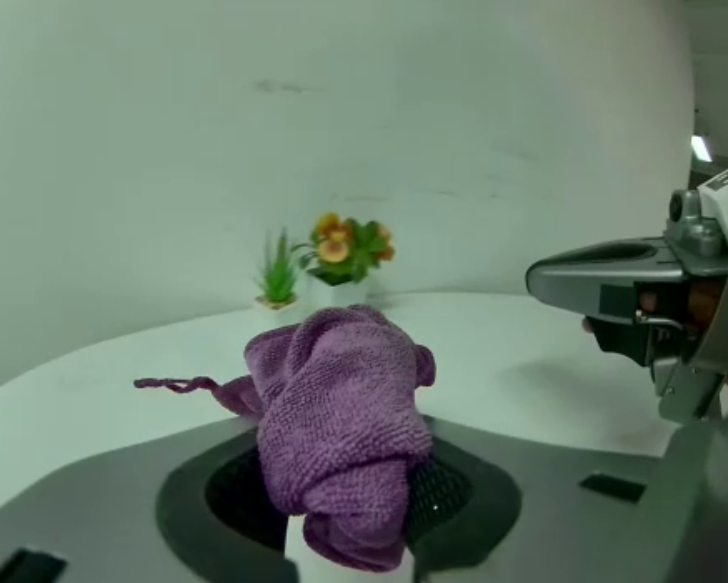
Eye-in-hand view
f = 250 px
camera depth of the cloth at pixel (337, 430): 6.5 cm.
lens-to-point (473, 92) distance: 34.5 cm.
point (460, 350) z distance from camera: 32.6 cm.
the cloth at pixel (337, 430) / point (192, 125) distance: 38.4 cm.
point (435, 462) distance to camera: 6.6 cm.
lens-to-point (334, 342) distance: 9.4 cm.
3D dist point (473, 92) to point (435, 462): 50.0 cm.
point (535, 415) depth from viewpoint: 23.3 cm.
